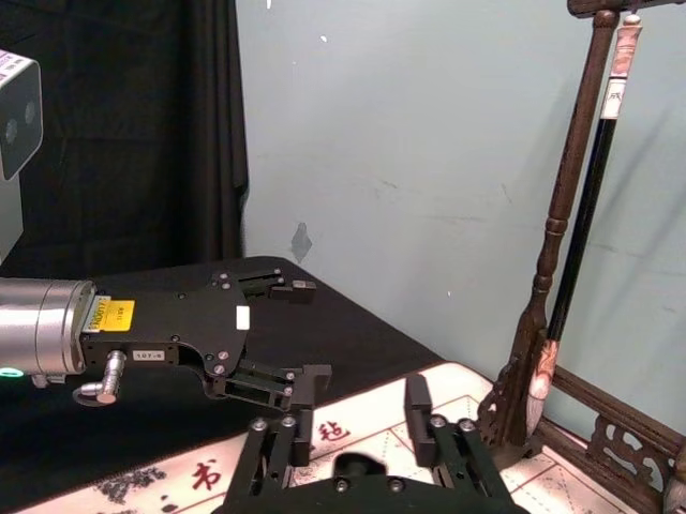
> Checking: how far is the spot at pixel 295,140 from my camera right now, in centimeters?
About 73.8 cm.
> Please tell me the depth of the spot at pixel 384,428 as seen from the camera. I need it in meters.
About 0.375 m.
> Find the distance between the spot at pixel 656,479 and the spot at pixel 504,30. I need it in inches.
About 15.5 in.
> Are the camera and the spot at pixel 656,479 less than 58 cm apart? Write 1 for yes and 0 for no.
1
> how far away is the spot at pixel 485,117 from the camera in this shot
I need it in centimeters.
About 44.1 cm.
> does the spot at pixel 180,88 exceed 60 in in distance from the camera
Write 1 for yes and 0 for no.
0
